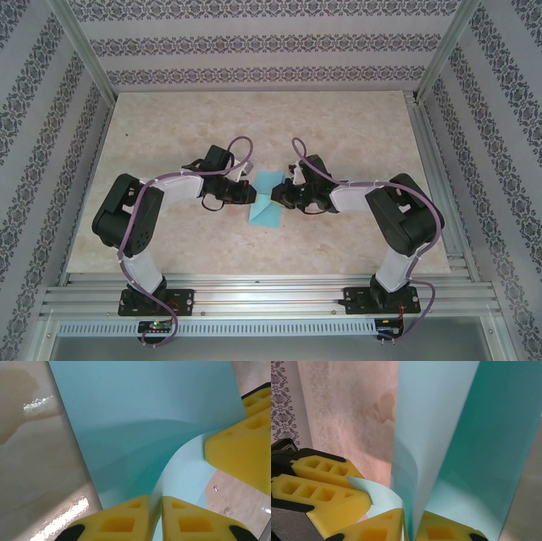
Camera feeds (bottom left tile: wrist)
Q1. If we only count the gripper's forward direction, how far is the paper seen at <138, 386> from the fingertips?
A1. 3.7 cm

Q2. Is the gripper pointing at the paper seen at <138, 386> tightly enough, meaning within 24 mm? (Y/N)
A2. N

